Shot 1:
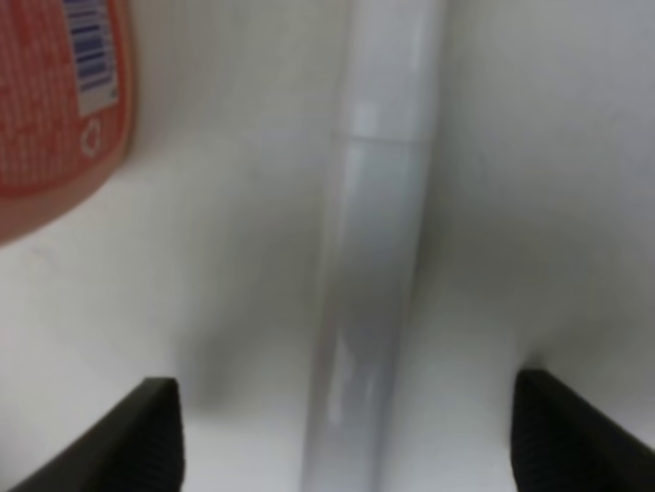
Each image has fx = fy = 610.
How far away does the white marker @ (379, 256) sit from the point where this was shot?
Somewhere near 12.1 centimeters.
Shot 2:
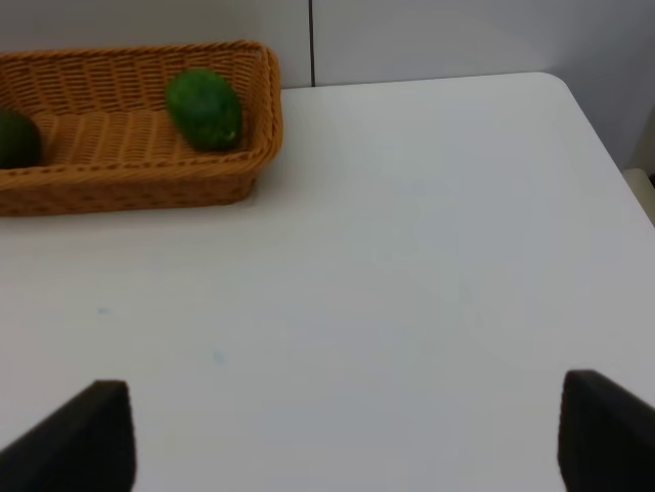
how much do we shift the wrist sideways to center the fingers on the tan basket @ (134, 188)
16.2 centimeters left, roughly.
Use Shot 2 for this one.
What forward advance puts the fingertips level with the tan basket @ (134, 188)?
Approximately 39.6 centimeters.
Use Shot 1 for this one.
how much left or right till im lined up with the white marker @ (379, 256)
0.6 centimeters right, more or less.
